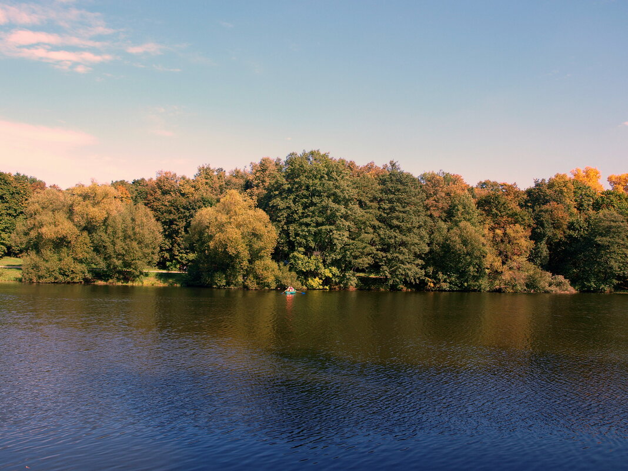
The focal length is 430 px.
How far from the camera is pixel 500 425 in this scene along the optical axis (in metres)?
17.5

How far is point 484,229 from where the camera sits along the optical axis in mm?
72562

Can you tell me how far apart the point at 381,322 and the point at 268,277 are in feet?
101

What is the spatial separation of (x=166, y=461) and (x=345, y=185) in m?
58.2

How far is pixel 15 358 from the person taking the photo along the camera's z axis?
2472 cm

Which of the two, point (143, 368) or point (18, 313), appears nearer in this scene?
point (143, 368)

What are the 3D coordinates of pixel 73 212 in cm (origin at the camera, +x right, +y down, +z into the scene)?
(-3897, -371, 7025)

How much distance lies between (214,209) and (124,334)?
132ft

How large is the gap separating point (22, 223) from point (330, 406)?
71.0 metres

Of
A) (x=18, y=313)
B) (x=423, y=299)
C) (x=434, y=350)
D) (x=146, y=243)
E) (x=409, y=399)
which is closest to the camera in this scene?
(x=409, y=399)

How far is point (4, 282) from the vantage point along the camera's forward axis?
218 feet

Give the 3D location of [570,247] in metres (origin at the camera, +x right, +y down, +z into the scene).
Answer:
(44.60, 2.15, 75.44)

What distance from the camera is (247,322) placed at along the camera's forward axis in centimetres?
3788

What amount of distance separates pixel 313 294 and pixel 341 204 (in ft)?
52.4

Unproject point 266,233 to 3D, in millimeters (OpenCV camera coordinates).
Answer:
(-7142, -266, 65500)

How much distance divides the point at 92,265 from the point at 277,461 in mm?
64945

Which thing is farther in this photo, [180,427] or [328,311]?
[328,311]

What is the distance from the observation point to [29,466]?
13.4m

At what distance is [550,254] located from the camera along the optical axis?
78.5 m

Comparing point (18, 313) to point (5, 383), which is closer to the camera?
point (5, 383)

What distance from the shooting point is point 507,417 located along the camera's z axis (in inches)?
719

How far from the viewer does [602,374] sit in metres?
24.5

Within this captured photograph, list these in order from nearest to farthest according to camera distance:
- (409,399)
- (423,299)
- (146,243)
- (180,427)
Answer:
(180,427), (409,399), (423,299), (146,243)
